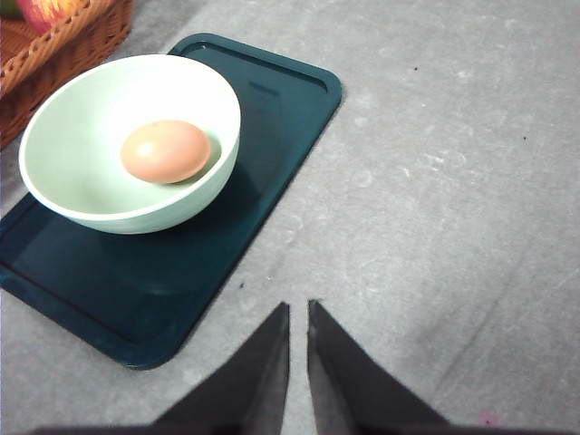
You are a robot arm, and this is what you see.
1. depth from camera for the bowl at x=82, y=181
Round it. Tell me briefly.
27 cm, roughly.
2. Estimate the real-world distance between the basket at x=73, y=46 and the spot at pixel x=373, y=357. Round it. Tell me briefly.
Roughly 32 cm in a straight line.
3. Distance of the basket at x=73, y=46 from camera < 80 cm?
yes
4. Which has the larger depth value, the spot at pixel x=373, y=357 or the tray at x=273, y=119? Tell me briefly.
That's the tray at x=273, y=119.
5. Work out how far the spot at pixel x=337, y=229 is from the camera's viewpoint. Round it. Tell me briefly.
Roughly 28 cm.
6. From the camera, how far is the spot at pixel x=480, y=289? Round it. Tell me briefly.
Maybe 25 cm.
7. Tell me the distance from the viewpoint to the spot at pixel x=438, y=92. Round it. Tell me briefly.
Roughly 34 cm from the viewpoint.
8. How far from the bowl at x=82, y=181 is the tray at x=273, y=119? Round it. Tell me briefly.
About 15 cm, straight-line.
